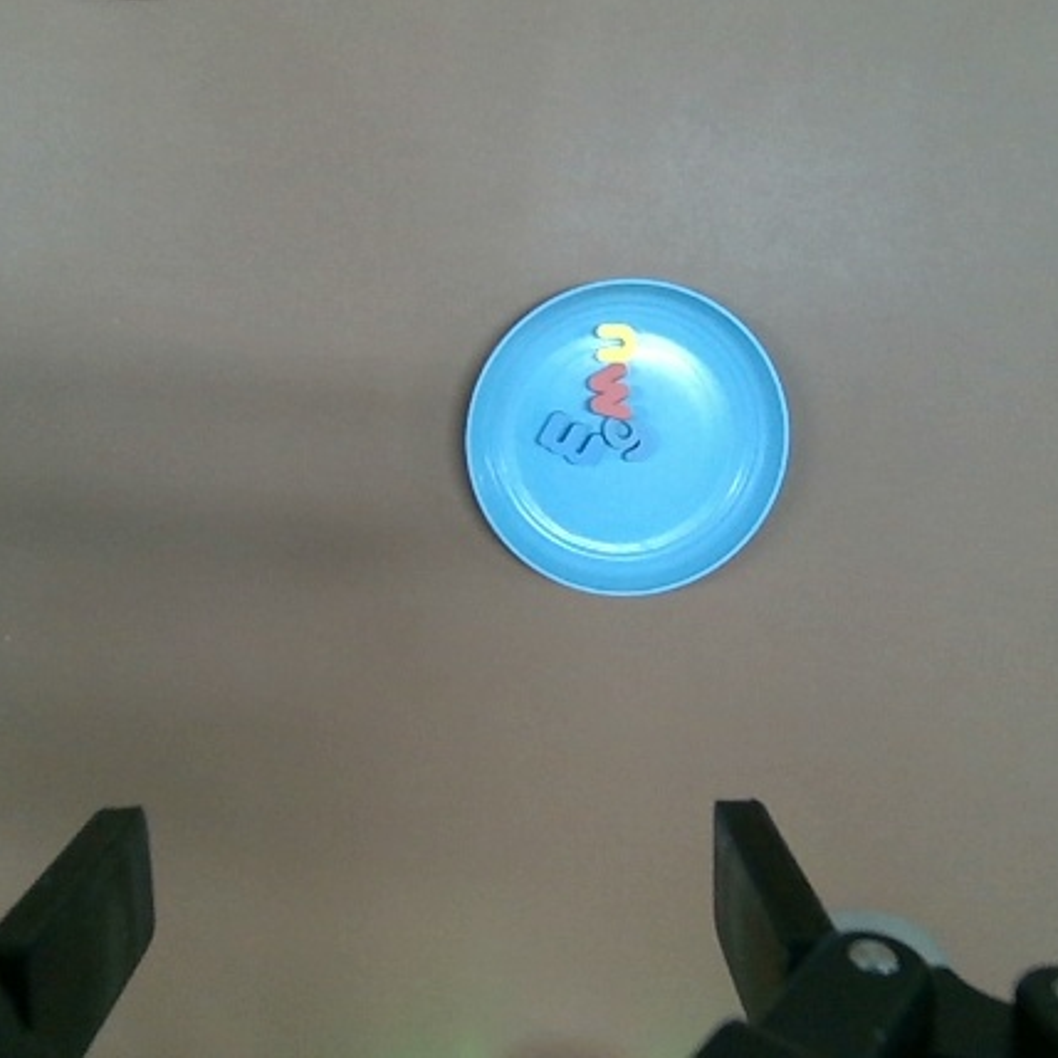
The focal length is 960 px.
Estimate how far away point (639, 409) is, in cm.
60.3
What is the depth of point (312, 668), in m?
0.651
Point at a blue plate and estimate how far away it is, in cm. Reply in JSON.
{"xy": [626, 428], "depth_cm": 60.5}
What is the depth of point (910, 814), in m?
0.653
